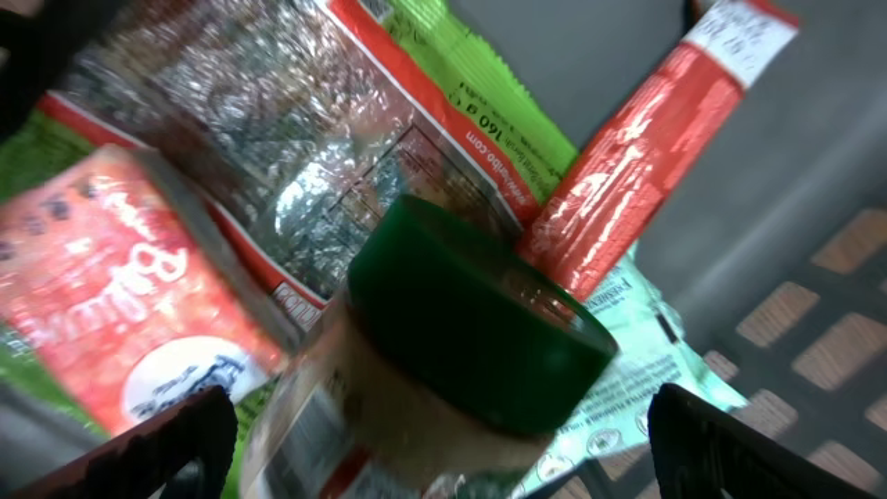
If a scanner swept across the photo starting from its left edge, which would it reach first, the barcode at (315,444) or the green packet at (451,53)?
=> the barcode
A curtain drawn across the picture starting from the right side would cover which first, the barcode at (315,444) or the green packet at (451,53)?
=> the green packet
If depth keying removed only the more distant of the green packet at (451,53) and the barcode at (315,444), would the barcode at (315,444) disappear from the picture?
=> no
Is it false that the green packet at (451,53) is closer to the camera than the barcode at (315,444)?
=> yes
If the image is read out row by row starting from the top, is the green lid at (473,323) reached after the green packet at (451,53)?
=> yes
